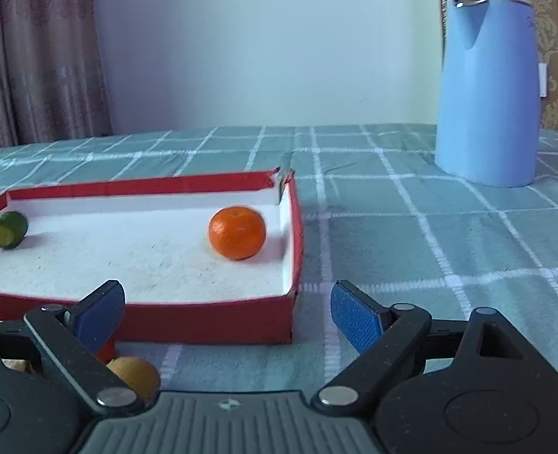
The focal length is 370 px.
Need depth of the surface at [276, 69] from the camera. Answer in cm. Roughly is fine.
111 cm

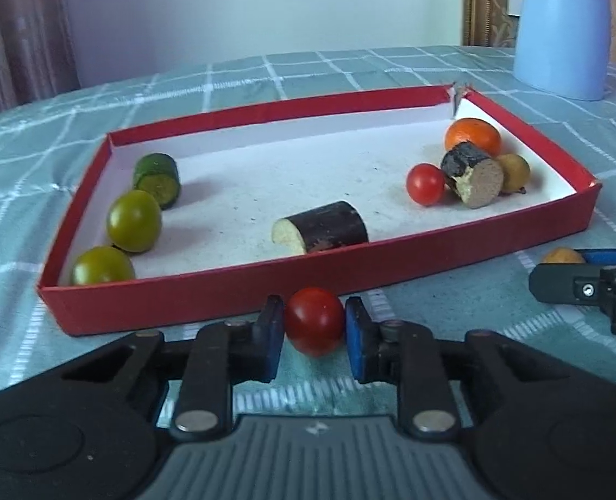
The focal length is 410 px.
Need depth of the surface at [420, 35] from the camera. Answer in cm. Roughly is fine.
101 cm

